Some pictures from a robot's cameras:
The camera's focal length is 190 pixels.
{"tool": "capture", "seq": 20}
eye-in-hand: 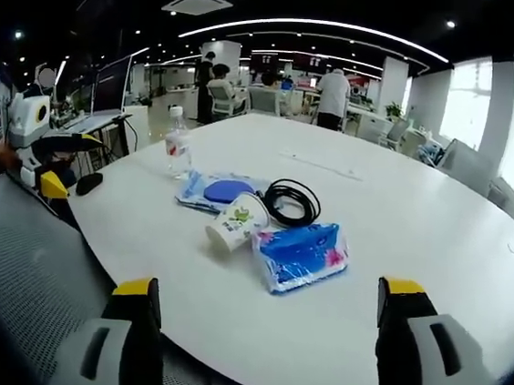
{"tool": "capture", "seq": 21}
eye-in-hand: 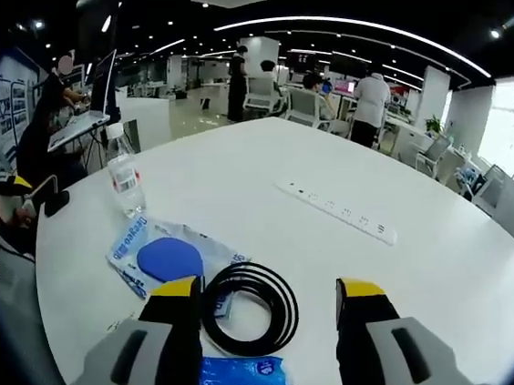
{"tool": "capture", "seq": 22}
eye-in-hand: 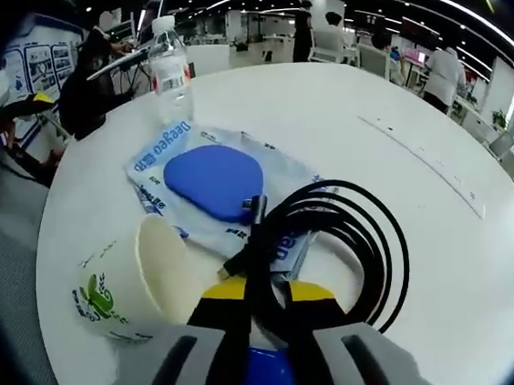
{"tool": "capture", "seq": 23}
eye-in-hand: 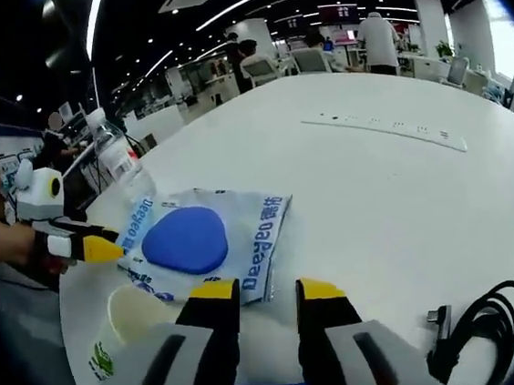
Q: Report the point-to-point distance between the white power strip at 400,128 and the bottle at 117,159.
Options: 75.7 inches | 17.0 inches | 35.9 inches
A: 17.0 inches
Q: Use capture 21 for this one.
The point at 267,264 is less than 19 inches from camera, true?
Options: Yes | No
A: Yes
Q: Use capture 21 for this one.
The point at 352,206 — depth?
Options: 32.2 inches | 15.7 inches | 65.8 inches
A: 15.7 inches
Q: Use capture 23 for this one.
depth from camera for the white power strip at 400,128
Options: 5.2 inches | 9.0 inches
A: 9.0 inches
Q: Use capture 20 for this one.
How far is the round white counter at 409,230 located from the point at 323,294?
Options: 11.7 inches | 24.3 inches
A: 11.7 inches
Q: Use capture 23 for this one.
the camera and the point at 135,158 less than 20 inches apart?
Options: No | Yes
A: Yes
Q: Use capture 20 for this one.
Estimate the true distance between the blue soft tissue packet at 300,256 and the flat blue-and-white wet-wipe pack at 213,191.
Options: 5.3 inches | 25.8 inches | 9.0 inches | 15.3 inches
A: 9.0 inches
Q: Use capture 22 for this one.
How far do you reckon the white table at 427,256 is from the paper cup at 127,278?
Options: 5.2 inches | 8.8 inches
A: 8.8 inches
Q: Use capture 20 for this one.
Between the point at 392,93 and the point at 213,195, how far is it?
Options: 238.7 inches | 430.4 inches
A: 238.7 inches
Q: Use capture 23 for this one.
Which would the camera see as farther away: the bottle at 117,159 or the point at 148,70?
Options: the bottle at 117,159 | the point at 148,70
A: the point at 148,70
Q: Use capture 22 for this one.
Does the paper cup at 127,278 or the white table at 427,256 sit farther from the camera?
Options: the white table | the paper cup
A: the white table
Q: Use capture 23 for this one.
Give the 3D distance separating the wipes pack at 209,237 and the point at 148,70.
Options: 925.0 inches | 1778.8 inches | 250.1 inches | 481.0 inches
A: 250.1 inches
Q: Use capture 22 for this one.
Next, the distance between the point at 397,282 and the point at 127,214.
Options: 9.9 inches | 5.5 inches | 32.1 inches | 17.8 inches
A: 9.9 inches
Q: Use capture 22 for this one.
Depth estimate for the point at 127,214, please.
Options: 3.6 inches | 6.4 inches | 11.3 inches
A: 6.4 inches
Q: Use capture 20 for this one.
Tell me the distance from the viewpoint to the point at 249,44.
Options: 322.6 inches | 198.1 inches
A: 198.1 inches
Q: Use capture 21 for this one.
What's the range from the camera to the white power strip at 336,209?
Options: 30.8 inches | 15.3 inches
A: 15.3 inches
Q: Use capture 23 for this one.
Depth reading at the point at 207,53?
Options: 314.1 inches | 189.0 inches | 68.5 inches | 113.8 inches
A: 189.0 inches
